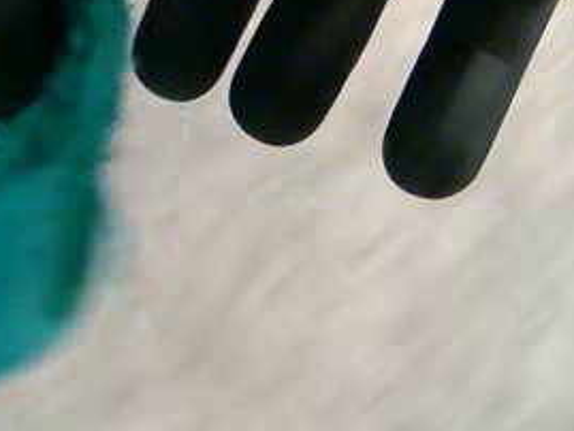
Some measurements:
The distance between the camera and the point at (504, 208) comes out to 57 centimeters.
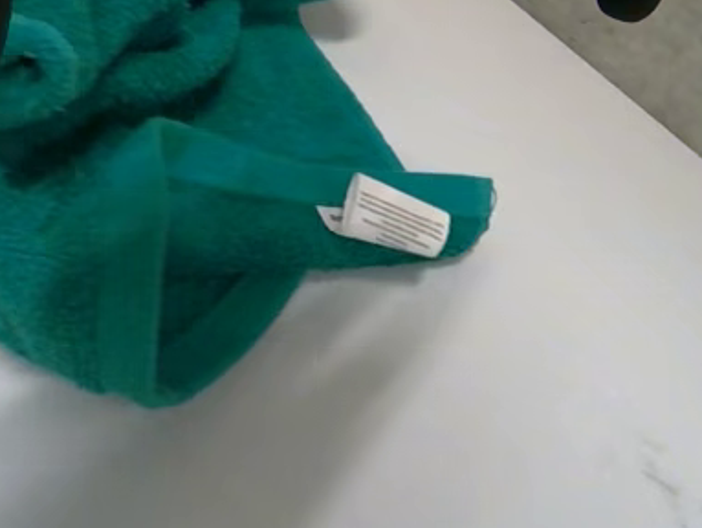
The distance between the camera and the point at (340, 327) comes out to 28 centimeters.
